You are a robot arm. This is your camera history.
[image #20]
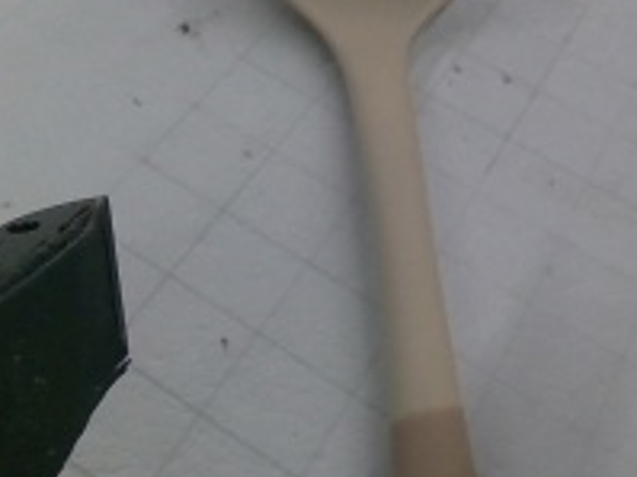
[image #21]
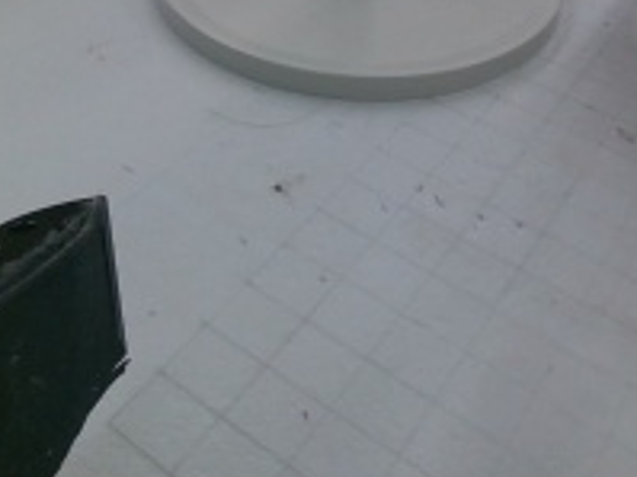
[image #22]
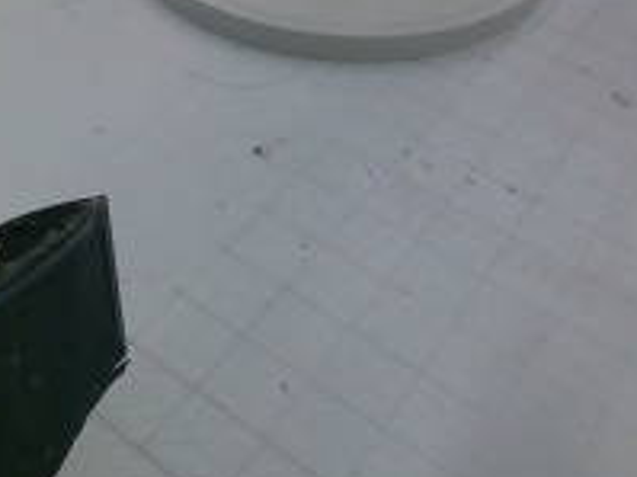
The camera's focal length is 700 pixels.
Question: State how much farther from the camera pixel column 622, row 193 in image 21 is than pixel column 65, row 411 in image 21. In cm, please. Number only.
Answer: 17.7

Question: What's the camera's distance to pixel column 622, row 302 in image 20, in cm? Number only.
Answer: 15.9

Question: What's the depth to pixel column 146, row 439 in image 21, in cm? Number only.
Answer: 19.9

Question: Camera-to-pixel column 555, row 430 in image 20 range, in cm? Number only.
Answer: 14.5

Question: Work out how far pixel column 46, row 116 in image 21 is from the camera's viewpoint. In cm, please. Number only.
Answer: 28.3

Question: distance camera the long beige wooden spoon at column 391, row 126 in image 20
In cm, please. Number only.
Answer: 17.5

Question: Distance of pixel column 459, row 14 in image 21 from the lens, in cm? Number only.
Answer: 31.6

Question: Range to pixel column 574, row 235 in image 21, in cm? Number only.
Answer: 24.6

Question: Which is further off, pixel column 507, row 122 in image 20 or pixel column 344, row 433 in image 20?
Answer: pixel column 507, row 122 in image 20

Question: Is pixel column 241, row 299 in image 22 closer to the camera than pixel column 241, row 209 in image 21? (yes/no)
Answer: yes

